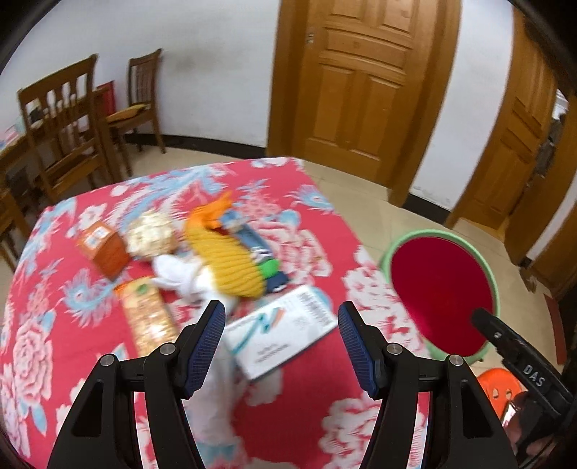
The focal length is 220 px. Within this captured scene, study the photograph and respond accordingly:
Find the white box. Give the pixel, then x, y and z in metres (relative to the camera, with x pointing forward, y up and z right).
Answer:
[280, 339], at (0.166, -0.073, -0.003)

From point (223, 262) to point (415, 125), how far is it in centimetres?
140.8

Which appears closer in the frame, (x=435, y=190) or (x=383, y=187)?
(x=435, y=190)

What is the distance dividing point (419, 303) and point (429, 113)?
41.57 inches

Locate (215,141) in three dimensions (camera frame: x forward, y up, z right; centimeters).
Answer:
(149.4, 79.5, -51.8)

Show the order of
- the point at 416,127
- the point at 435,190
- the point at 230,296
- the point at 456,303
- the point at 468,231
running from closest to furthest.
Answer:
the point at 230,296, the point at 456,303, the point at 416,127, the point at 435,190, the point at 468,231

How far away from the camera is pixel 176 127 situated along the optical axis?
1493 mm

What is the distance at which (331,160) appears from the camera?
1509 mm

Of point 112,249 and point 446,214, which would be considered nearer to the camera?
point 112,249

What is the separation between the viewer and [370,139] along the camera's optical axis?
1302 mm

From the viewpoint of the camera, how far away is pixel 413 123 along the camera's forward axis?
106.8 cm

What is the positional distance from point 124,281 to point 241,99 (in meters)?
1.43

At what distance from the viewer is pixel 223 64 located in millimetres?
1046

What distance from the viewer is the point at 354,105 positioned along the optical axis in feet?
3.86

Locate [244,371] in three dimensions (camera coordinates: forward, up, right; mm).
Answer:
(146, -92, -29)

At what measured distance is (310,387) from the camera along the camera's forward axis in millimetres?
158

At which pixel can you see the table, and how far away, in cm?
(310, 408), 14.5 cm

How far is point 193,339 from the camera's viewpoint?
8.0cm

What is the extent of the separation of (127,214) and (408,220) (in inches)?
55.80
